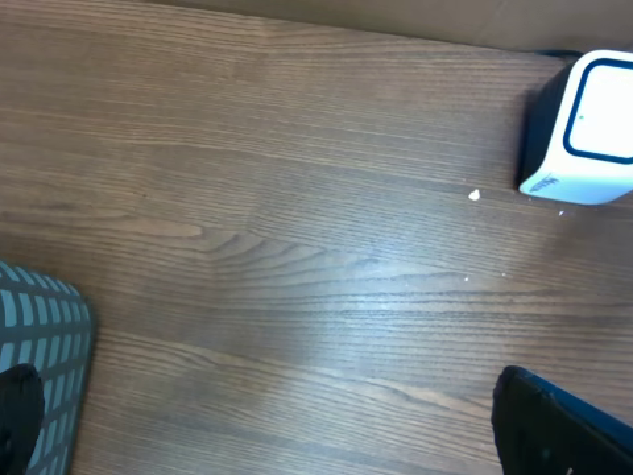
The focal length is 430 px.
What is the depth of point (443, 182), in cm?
45.5
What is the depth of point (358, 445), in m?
0.419
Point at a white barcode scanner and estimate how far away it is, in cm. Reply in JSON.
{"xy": [598, 114], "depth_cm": 37.9}
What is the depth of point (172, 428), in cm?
43.0
